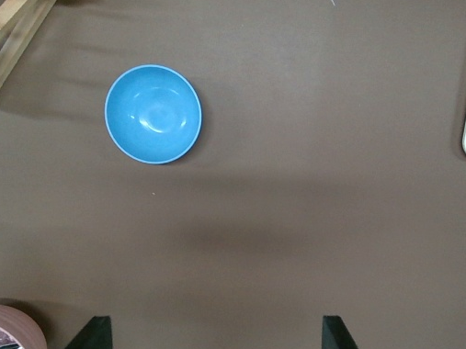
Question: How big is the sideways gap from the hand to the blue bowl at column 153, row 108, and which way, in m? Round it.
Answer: It's 0.12 m left.

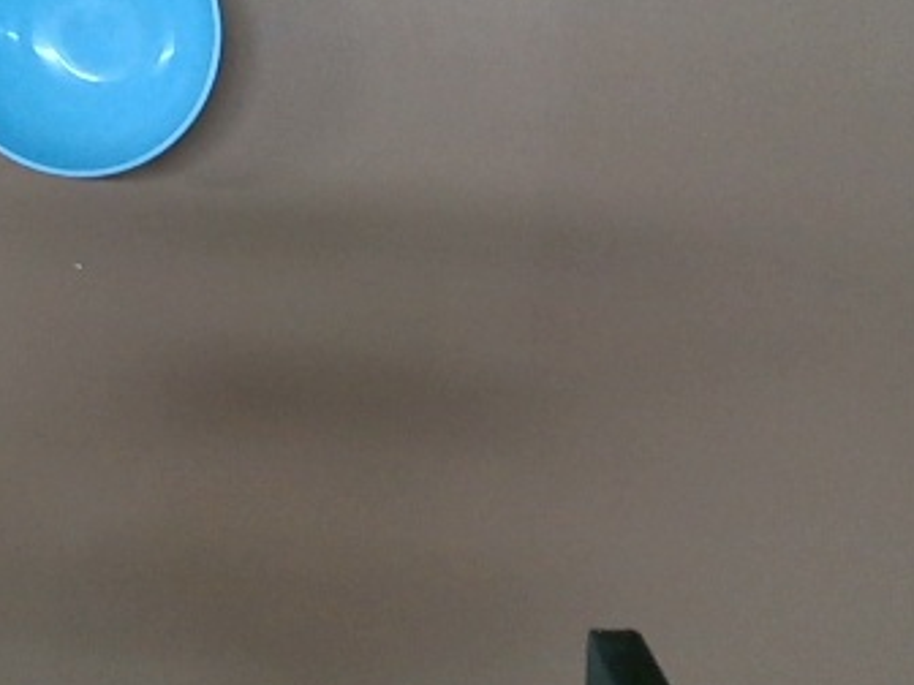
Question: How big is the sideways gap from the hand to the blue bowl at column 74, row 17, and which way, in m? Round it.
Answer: It's 0.12 m left.

